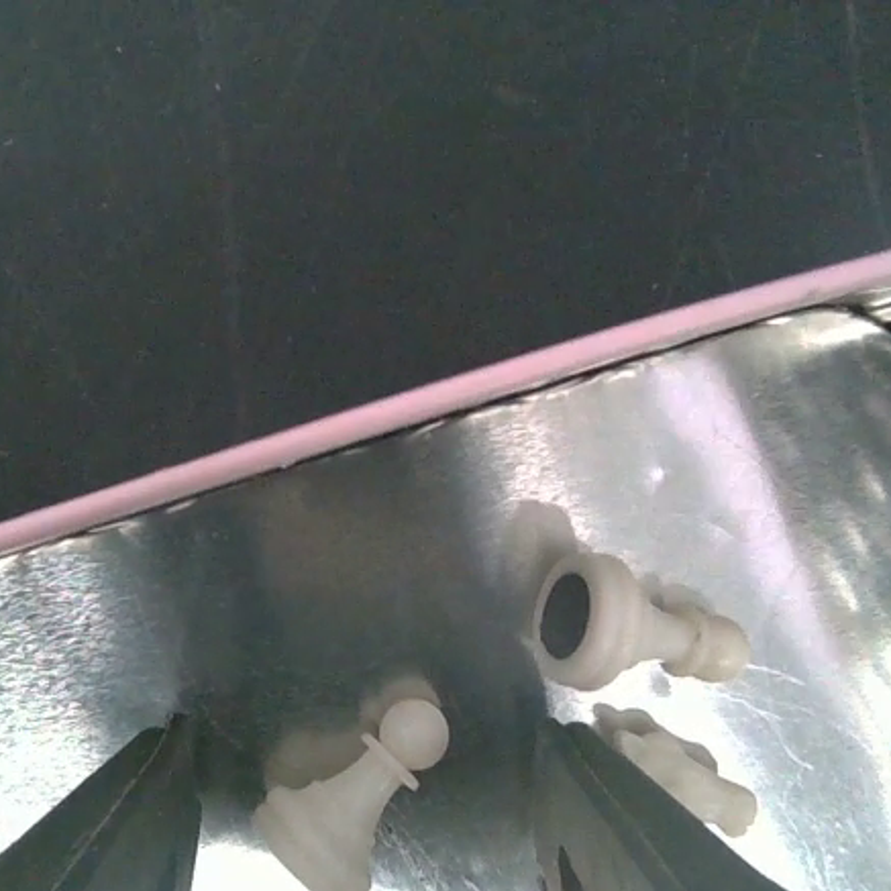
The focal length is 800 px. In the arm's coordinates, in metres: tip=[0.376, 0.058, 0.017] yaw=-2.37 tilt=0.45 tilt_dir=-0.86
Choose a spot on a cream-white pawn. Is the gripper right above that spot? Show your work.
Cream-white pawn: pixel (347, 800)
Spot straight below the gripper: (365, 763)
Error right in the image ≈ -0.003 m
Error up in the image ≈ -0.004 m
Image right, in the arm's axes = (cos(yaw), sin(yaw)) = (cos(-2.37), sin(-2.37)) = (-0.717, -0.697)
Image up, in the arm's axes = (-sin(yaw), cos(yaw)) = (0.697, -0.717)
Move = error right × image right + error up × image up = -0.003 × (-0.717, -0.697) + (-0.004) × (0.697, -0.717) = (-0.001, 0.005) m
Goal = tip + move = (0.376, 0.058) + (-0.001, 0.005) = (0.375, 0.063) m
Length of the move = √((-0.001)² + 0.005²) = 0.005 m
Lined up (within 0.02 m)? 0.005 < 0.02, so yes
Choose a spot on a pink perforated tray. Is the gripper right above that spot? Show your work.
Pink perforated tray: pixel (310, 437)
Spot straight below the gripper: (365, 763)
Error right in the image ≈ -0.007 m
Error up in the image ≈ 0.040 m
Image right, in the arm's axes = (cos(yaw), sin(yaw)) = (cos(-2.37), sin(-2.37)) = (-0.717, -0.697)
Image up, in the arm's axes = (-sin(yaw), cos(yaw)) = (0.697, -0.717)
Move = error right × image right + error up × image up = -0.007 × (-0.717, -0.697) + 0.040 × (0.697, -0.717) = (0.033, -0.024) m
Goal = tip + move = (0.376, 0.058) + (0.033, -0.024) = (0.409, 0.034) m
Length of the move = √(0.033² + (-0.024)²) = 0.041 m
Lined up (within 0.02 m)? 0.041 ≥ 0.02, so no
